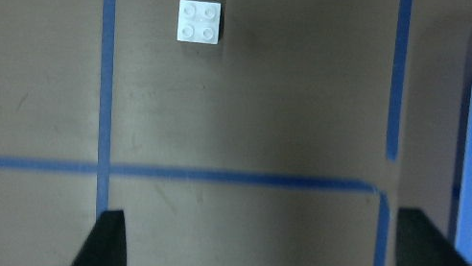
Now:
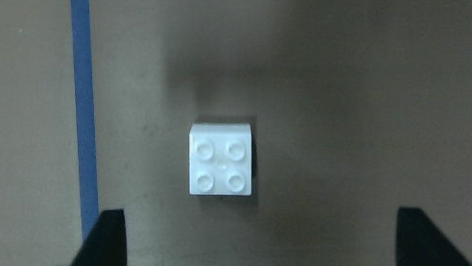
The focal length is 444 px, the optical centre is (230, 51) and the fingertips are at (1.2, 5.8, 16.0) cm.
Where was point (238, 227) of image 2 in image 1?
[207, 71]
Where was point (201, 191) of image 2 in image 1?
[184, 38]
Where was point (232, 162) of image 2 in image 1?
[206, 20]
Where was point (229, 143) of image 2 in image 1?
[206, 7]
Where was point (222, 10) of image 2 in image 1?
out of view
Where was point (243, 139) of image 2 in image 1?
[215, 6]
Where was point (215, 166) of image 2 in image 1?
[195, 22]
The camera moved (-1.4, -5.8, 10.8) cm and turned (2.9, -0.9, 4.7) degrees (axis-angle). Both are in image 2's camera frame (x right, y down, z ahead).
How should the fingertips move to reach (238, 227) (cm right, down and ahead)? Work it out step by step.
Match in image 1: (207, 71)
Lens distortion: small
Corrected for the turn = (207, 71) rotated by (-2.9, 0.9, -4.7) degrees = (217, 95)
Shift in y = 95 - 227 = -132 px
Pixels from centre = 95 - 51 = 44 px
Depth = (focal length · move down - pixels from centre · move ahead) / shift = (444 · (-5.8) - 44 · 10.8) / (-132) = (-2575.2 - 475.2) / (-132) = -3050.4 / (-132) = 23.1 cm
Right of the camera = (x - centre x) · depth / focal length = (238 - 230) · 23.1 / 444 = 0.4 cm
Down from the camera = (y - centre y) · depth / focal length = (227 - 51) · 23.1 / 444 = 9.2 cm
Offset = (right, down, depth) - fingertips = (0.4, 9.2, 23.1) - (1.2, 5.8, 16.0) = (-0.8, 3.4, 7.1) cm
Between the fingers? no
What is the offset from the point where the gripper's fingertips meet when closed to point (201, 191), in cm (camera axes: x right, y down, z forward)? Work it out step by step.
Match in image 1: (184, 38)
Lens distortion: small
Corrected for the turn = (184, 38) rotated by (-2.9, 0.9, -4.7) degrees = (191, 64)
Shift in y = 64 - 191 = -127 px
Pixels from centre = 64 - 51 = 13 px
Depth = (focal length · move down - pixels from centre · move ahead) / shift = (444 · (-5.8) - 13 · 10.8) / (-127) = (-2575.2 - 140.4) / (-127) = -2715.6 / (-127) = 21.4 cm
Right of the camera = (x - centre x) · depth / focal length = (201 - 230) · 21.4 / 444 = -1.4 cm
Down from the camera = (y - centre y) · depth / focal length = (191 - 51) · 21.4 / 444 = 6.7 cm
Offset = (right, down, depth) - fingertips = (-1.4, 6.7, 21.4) - (1.2, 5.8, 16.0) = (-2.6, 0.9, 5.4) cm
Between the fingers? no
